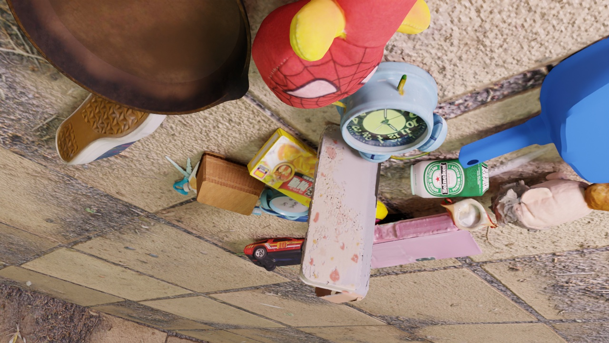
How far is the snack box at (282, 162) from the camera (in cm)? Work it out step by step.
Edge pixels: (247, 164), (310, 203)
Real size ≈ 11.0 cm
Size in the image = √((310 − 247)² + (203 − 164)²) = 74 px
Focal length ≈ 440 px
Distance from the camera = focal length × real size / size in the image = 440 × 11.0 / 74 = 65.4 cm
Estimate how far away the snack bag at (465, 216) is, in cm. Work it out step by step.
Edge pixels: (441, 203), (496, 226)
Real size ≈ 9.0 cm
Size in the image = √((496 − 441)² + (226 − 203)²) = 60 px
Distance from the camera = focal length × real size / size in the image = 440 × 9.0 / 60 = 66.0 cm
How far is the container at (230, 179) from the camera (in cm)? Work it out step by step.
Edge pixels: (196, 174), (260, 193)
Real size ≈ 10.7 cm
Size in the image = √((260 − 196)² + (193 − 174)²) = 67 px
Distance from the camera = focal length × real size / size in the image = 440 × 10.7 / 67 = 70.3 cm
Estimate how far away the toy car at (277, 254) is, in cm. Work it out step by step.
Edge pixels: (243, 252), (304, 238)
Real size ≈ 13.9 cm
Size in the image = √((304 − 243)² + (252 − 238)²) = 63 px
Distance from the camera = focal length × real size / size in the image = 440 × 13.9 / 63 = 97.1 cm
